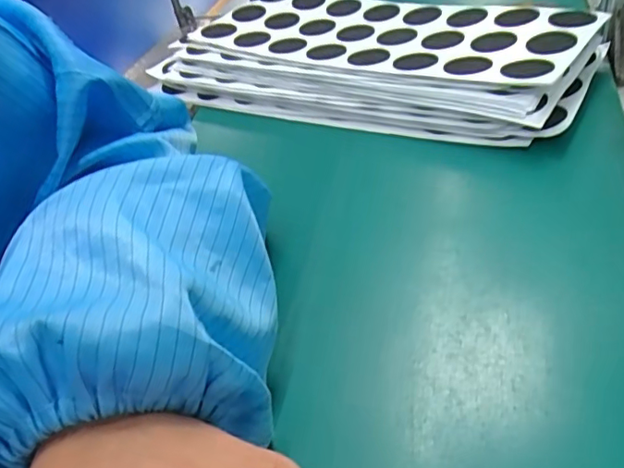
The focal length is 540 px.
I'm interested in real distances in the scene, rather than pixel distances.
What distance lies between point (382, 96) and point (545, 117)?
0.10m

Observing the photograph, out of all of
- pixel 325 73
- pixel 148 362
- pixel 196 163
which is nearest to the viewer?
pixel 148 362

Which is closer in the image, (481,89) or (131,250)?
(131,250)

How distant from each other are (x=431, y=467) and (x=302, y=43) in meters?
0.32

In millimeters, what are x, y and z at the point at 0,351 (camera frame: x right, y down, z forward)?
(-88, 34, 158)

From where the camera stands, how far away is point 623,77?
355mm

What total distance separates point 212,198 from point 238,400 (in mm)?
81

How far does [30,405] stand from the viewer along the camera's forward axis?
0.524ft

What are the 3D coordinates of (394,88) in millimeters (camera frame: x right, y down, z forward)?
(53, -94, 352)

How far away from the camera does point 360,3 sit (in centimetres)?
44.6

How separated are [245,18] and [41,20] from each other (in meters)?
0.24

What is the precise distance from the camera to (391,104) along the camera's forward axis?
357 mm

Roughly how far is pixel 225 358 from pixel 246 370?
0.037 feet

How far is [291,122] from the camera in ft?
1.29

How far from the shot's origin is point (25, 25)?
255 mm

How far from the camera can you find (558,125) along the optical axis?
1.022ft

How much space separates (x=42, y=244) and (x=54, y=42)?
0.350 ft

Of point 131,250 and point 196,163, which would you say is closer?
point 131,250

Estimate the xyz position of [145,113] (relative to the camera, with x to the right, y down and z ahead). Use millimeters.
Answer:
(-81, -58, 270)

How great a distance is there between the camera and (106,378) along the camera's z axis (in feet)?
0.52

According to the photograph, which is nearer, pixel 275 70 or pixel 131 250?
pixel 131 250

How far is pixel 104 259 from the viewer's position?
18.5cm

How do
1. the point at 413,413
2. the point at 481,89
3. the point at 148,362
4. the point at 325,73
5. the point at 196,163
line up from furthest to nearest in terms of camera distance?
the point at 325,73
the point at 481,89
the point at 196,163
the point at 413,413
the point at 148,362
